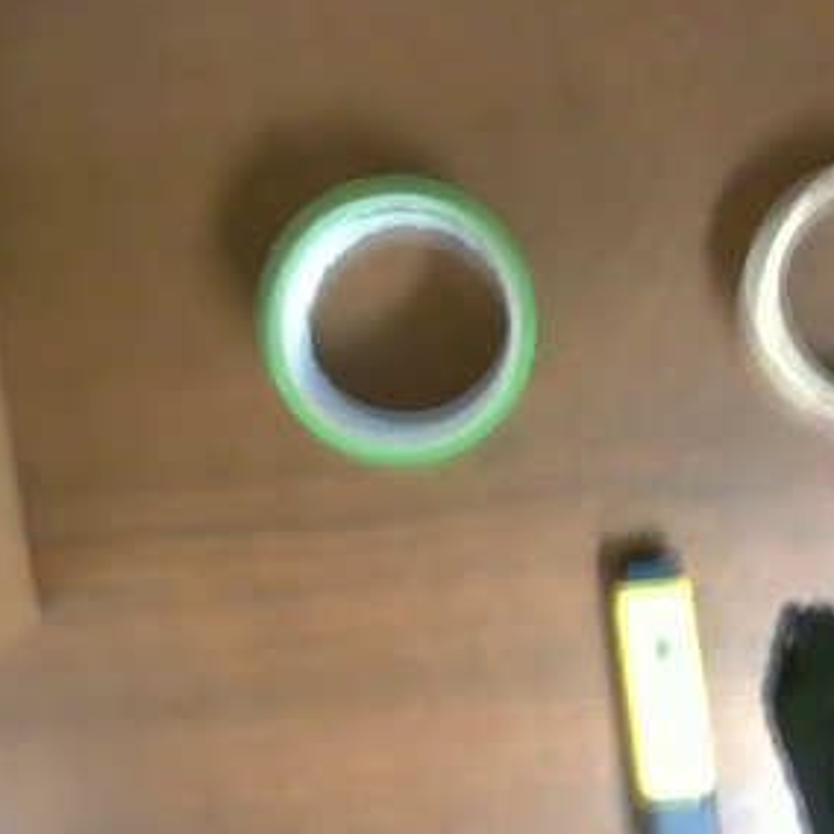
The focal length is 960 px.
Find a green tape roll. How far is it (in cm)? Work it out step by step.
Pixel: (383, 207)
Opposite edges: (259, 320), (535, 320)
Apparent span = 535 - 259 = 276 px
Real span ≈ 9.5 cm
Depth = focal length * real span / apparent span = 960 * 9.5 / 276 = 33.0 cm
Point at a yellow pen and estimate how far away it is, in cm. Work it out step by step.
Pixel: (656, 621)
Opposite edges: (624, 699), (703, 690)
Apparent span = sqrt((703 - 624)^2 + (699 - 690)^2) = 80 px
Real span ≈ 2.8 cm
Depth = focal length * real span / apparent span = 960 * 2.8 / 80 = 33.6 cm
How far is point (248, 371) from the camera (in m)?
0.371
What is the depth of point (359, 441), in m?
0.331
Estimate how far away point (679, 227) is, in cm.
35.1
